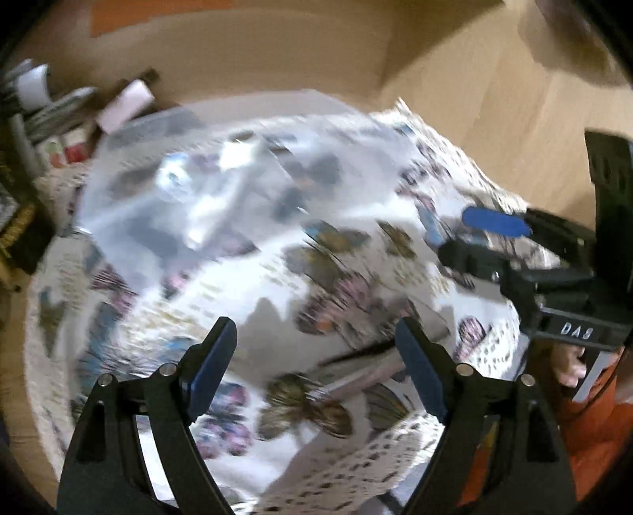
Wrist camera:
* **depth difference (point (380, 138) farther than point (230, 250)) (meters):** 0.039
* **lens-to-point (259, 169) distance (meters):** 0.202
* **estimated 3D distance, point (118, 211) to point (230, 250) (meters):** 0.138
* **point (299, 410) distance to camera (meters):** 0.116
